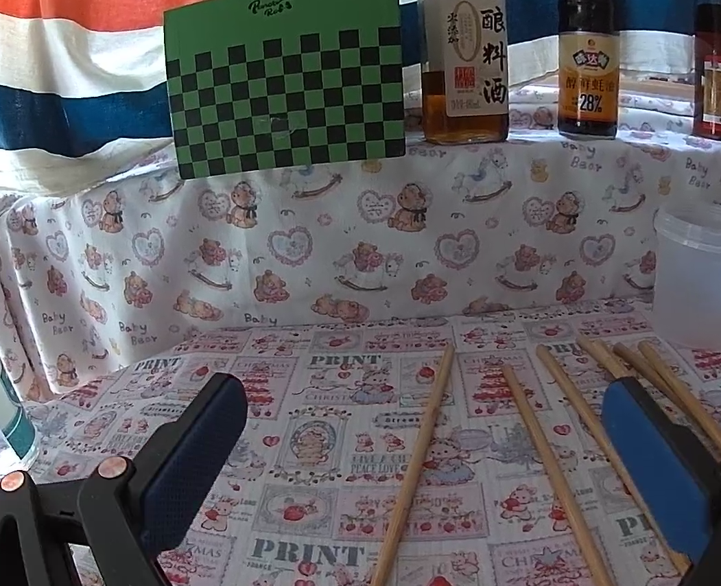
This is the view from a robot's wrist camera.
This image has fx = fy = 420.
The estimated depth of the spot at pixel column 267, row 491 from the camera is 21 centimeters.
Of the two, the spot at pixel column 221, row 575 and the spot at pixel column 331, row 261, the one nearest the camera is the spot at pixel column 221, row 575.
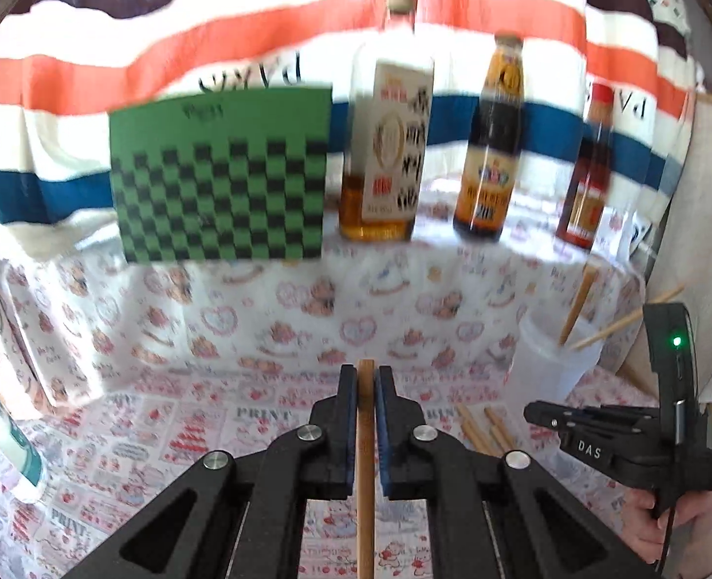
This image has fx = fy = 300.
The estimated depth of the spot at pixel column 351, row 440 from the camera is 8 centimeters.
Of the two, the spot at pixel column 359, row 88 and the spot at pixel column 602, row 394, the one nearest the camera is the spot at pixel column 359, row 88.
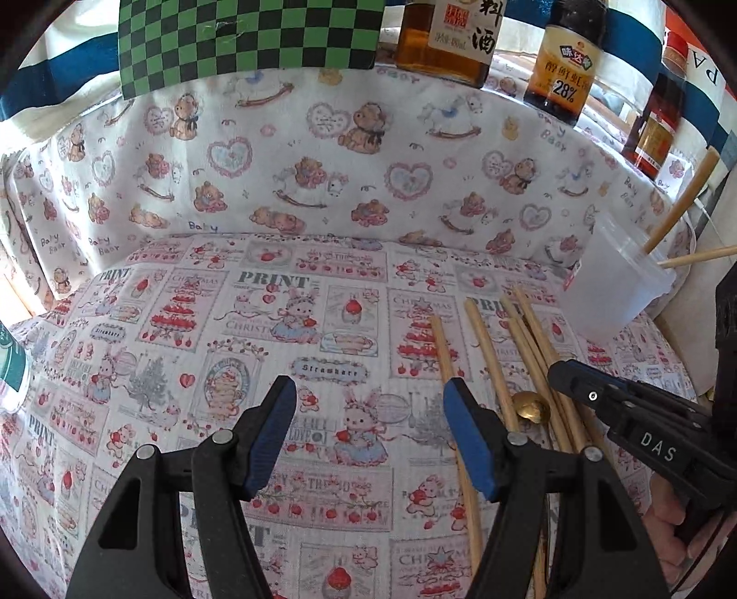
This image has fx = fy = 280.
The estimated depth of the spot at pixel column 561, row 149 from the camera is 17 centimeters.
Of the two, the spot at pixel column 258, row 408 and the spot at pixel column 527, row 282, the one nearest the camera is the spot at pixel column 258, row 408.
